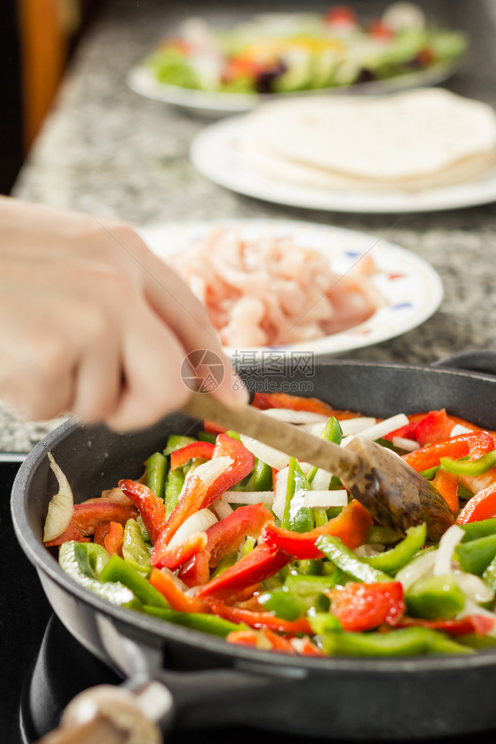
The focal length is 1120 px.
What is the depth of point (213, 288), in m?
0.843
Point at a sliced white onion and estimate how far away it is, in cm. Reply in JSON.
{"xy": [59, 505], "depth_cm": 56.6}
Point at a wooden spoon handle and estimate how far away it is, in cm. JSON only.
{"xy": [275, 435], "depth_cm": 51.5}
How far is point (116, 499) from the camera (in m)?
0.608
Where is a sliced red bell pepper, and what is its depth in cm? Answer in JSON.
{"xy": [335, 526], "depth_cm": 56.3}
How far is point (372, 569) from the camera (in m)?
0.533
